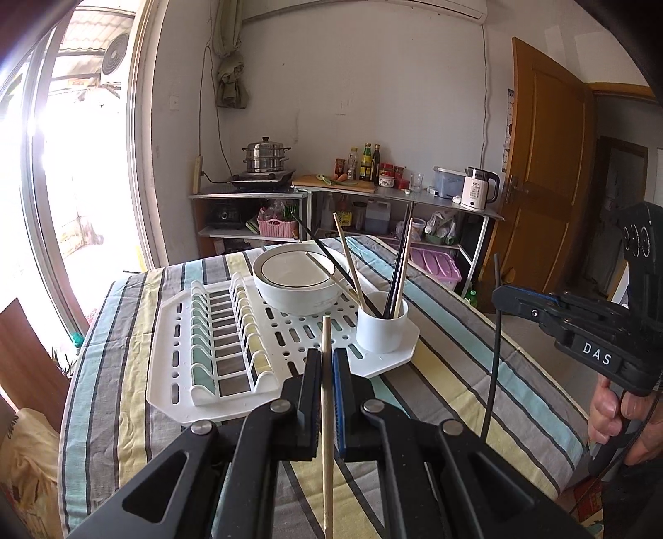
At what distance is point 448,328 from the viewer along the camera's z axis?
416mm

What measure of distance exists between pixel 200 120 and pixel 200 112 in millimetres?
60

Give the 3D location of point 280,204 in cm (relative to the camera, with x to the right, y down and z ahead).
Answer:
(-27.8, -49.9, 140.4)

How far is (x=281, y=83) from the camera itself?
131.3 cm

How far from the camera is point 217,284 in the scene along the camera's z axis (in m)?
0.474

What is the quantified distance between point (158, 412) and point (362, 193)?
1.254 meters

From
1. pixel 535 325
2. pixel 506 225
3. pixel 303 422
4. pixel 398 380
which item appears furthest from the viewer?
pixel 535 325

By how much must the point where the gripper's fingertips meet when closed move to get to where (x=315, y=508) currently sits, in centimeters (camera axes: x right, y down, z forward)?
(-1.2, 17.3, 4.6)

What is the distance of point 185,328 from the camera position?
36.5 centimetres

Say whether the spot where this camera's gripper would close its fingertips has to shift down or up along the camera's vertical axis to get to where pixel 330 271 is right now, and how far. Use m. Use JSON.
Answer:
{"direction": "up", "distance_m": 0.064}

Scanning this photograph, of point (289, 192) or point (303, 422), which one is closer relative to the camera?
point (303, 422)

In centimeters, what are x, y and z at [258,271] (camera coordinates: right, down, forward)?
(-11.0, -3.0, 39.0)

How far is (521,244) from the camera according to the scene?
131.9 cm

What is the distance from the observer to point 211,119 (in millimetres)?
1266

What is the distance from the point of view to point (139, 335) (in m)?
0.346

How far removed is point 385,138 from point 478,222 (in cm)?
81.8

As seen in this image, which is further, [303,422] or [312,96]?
[312,96]

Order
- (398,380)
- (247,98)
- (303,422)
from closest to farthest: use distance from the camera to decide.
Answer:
1. (303,422)
2. (398,380)
3. (247,98)

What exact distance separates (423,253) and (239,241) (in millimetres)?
1275

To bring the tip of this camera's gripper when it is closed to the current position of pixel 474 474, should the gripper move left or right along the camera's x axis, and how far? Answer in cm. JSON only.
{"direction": "right", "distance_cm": 3.8}

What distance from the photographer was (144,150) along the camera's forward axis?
2.983 feet

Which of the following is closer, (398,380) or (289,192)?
(398,380)

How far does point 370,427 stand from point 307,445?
0.021 metres

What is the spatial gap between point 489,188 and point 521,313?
4.557 feet

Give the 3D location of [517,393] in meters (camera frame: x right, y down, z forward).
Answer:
(0.290, 0.158, 0.286)

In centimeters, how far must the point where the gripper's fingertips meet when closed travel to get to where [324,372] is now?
1.7

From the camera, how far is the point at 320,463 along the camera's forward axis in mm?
221
